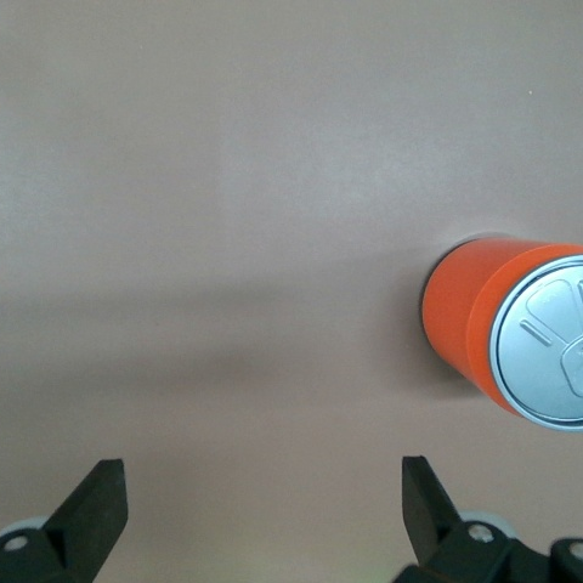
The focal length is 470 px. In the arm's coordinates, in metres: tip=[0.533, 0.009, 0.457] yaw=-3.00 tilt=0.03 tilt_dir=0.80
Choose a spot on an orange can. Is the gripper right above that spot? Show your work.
Orange can: pixel (555, 327)
Where the gripper would land: (293, 290)
Offset right in the image: about 0.248 m
Offset up in the image: about -0.012 m
Image right, in the arm's axes = (cos(yaw), sin(yaw)) = (cos(-3.00), sin(-3.00)) = (-0.990, -0.141)
Image up, in the arm's axes = (-sin(yaw), cos(yaw)) = (0.141, -0.990)
Move = offset right * image right + offset up * image up = 0.248 * (-0.990, -0.141) + (-0.012) * (0.141, -0.990) = (-0.247, -0.023) m
Goal = tip + move = (0.533, 0.009) + (-0.247, -0.023) = (0.286, -0.014) m
Distance to move = sqrt((-0.247)^2 + (-0.023)^2) = 0.248 m
Lined up (within 0.02 m)? 0.248 >= 0.02, so no
